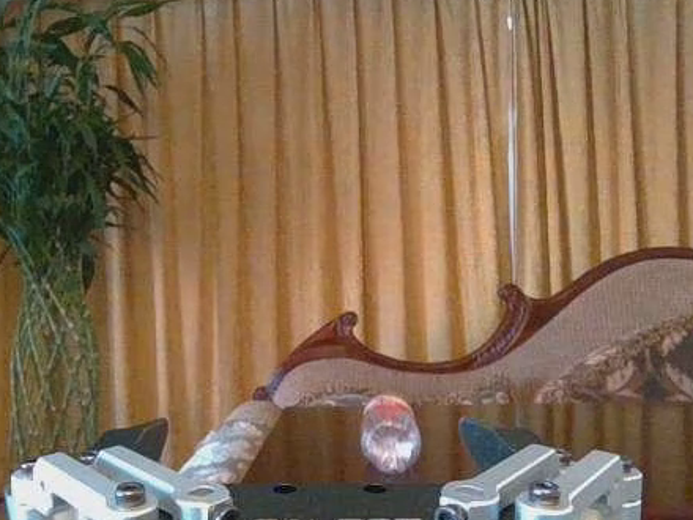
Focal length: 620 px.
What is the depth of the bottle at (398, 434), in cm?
66.3
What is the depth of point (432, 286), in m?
2.663
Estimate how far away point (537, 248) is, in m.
2.597
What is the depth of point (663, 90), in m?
2.584
